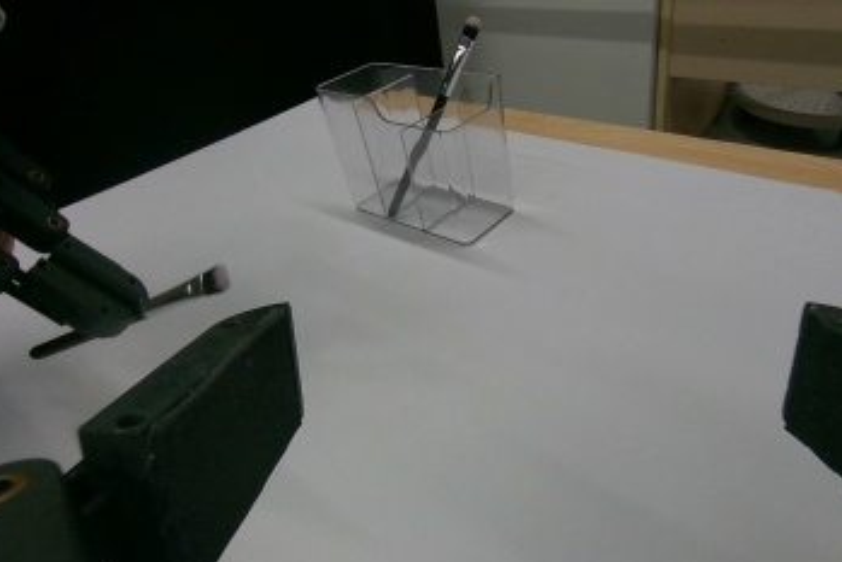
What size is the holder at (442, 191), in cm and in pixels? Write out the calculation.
True size ≈ 12.3 cm
Opposite edges: (406, 67), (425, 229)
Size in the image = √((425 − 406)² + (229 − 67)²) = 163 px
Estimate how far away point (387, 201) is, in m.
0.400
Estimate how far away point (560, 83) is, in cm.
160.6
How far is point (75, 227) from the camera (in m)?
0.472
